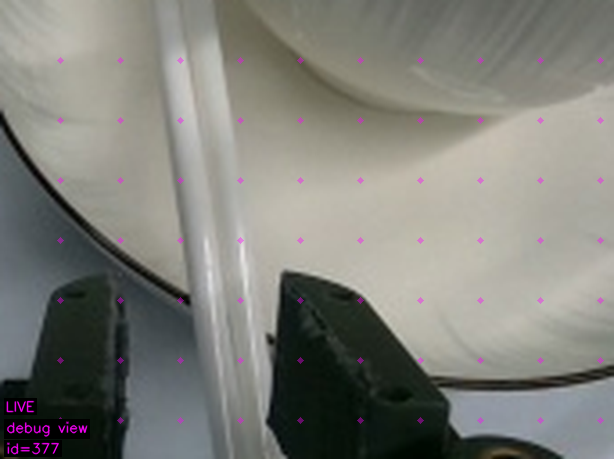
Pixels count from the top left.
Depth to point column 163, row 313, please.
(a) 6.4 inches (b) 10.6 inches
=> a
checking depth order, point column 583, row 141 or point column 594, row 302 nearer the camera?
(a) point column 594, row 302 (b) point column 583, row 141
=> a
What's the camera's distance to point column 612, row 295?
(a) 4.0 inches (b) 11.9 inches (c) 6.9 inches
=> c
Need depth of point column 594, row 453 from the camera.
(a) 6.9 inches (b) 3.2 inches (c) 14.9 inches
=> a
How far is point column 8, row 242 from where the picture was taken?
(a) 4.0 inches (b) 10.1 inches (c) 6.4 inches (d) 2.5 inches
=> c
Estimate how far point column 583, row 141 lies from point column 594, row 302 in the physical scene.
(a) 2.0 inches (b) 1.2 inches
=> a
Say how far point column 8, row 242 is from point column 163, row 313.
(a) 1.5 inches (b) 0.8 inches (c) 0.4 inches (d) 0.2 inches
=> a
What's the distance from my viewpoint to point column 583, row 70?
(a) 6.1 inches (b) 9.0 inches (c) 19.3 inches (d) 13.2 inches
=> a
